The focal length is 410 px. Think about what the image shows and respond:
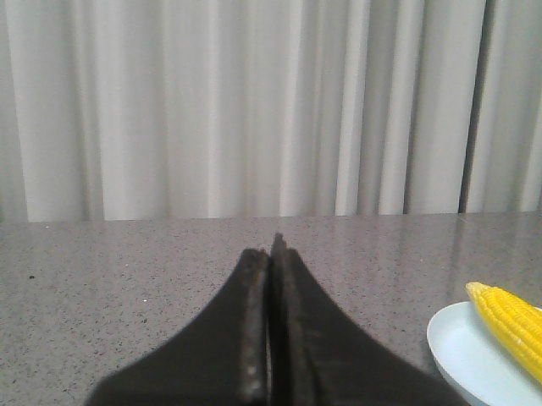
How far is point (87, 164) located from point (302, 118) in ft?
1.283

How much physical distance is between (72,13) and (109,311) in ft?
1.609

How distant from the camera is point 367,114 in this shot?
765 mm

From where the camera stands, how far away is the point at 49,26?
665mm

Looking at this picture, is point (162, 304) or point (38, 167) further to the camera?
point (38, 167)

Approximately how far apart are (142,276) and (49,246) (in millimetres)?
189

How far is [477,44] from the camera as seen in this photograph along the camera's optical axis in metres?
0.742

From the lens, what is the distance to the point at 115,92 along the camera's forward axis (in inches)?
27.04

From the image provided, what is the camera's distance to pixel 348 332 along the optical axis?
76 millimetres

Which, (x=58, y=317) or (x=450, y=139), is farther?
(x=450, y=139)

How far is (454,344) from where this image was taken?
16.11 inches

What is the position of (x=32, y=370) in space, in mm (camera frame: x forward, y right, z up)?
(370, -212, -165)

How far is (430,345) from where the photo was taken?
382mm

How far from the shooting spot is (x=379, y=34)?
2.394ft

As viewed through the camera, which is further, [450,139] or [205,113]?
[450,139]

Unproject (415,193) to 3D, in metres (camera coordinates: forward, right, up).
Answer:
(0.827, 0.285, -0.018)

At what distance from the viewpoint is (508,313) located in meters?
0.391

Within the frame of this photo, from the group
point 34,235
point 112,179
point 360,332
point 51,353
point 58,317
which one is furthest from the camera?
point 112,179

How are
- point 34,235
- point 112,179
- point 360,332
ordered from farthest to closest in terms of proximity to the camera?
point 112,179 > point 34,235 > point 360,332

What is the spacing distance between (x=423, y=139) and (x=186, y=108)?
1.465ft

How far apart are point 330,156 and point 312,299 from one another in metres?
0.697

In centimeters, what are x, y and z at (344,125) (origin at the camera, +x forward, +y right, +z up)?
(75.4, 13.2, 10.7)

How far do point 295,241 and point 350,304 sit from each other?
7.78 inches
